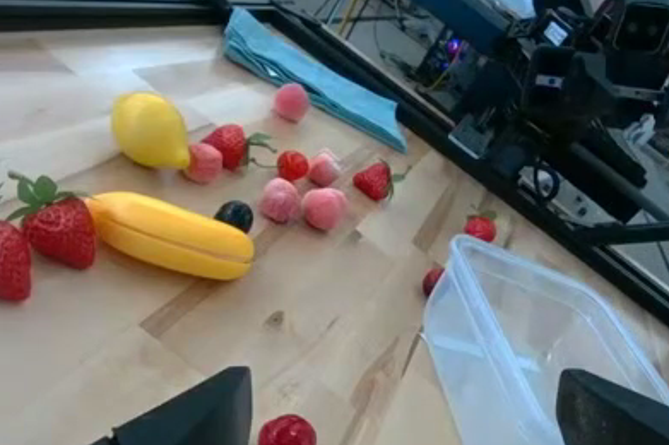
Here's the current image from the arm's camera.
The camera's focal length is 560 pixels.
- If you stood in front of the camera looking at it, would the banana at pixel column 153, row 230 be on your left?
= no
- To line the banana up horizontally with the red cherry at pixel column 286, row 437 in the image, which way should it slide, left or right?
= right
